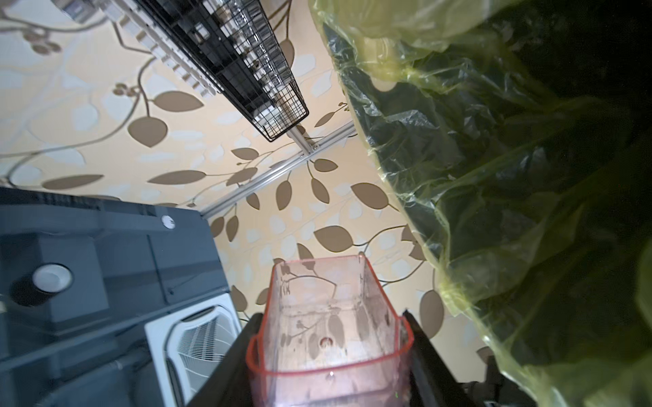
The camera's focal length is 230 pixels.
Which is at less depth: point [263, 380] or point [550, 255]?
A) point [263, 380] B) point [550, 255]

A

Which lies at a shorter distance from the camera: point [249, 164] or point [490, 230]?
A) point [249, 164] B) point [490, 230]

B

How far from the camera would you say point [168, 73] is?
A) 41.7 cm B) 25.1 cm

A

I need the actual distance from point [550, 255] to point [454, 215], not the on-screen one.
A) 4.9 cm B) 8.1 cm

A

